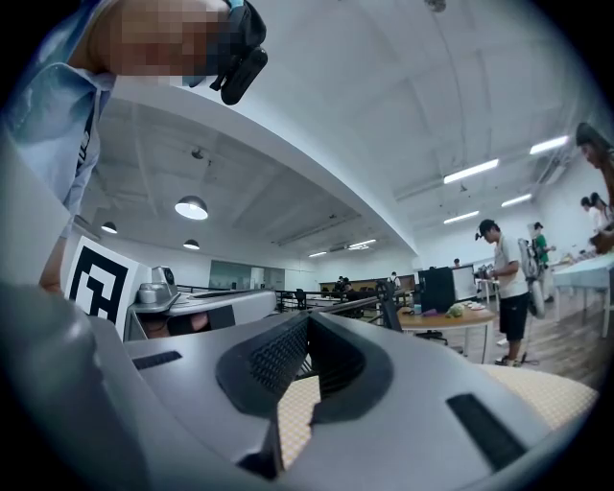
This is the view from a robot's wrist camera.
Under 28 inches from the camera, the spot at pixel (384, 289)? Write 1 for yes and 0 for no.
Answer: 0
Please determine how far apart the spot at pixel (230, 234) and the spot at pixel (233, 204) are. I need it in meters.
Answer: 2.00 meters
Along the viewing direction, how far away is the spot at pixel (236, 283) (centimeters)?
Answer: 582 centimeters
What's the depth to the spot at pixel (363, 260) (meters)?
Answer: 6.41 meters
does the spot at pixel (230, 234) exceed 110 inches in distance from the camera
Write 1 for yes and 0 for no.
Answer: 1
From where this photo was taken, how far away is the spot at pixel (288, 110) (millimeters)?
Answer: 1137 millimeters
